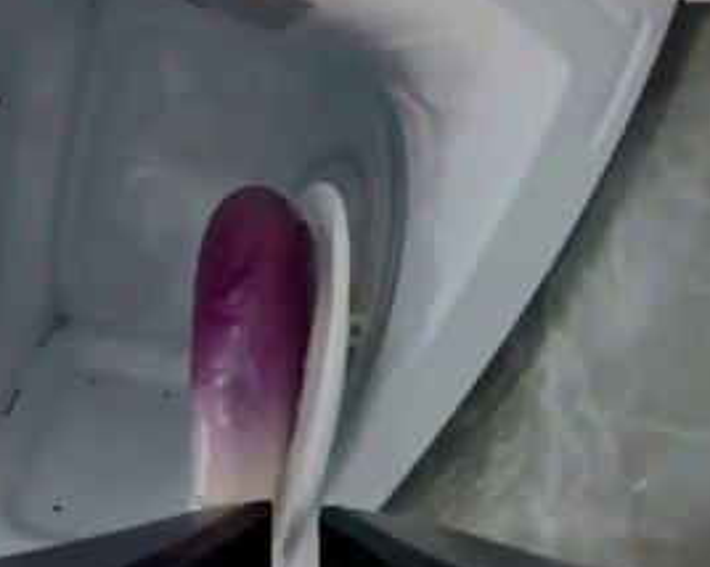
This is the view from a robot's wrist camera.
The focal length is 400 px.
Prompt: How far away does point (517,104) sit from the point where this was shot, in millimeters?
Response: 103 millimeters

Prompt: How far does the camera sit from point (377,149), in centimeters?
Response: 17.2 centimeters

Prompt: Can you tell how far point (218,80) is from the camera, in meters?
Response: 0.262 meters

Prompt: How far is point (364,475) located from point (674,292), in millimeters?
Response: 124 millimeters

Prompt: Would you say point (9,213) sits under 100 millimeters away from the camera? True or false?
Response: false

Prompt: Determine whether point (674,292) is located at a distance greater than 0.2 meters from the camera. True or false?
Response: false

